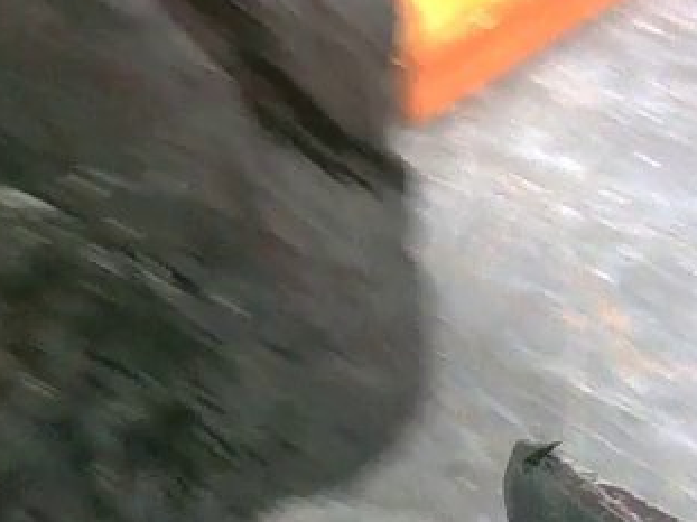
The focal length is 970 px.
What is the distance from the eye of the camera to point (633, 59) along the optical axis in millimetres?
528

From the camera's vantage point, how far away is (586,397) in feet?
1.444

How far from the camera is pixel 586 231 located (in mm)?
481

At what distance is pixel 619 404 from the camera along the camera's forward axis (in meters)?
0.438

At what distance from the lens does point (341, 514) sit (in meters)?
0.418

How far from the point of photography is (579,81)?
0.523m

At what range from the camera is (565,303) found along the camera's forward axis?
1.520 ft

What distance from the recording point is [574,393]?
0.441 metres

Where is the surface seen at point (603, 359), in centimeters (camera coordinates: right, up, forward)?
(11.4, -4.5, 44.9)

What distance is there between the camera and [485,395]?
17.44 inches
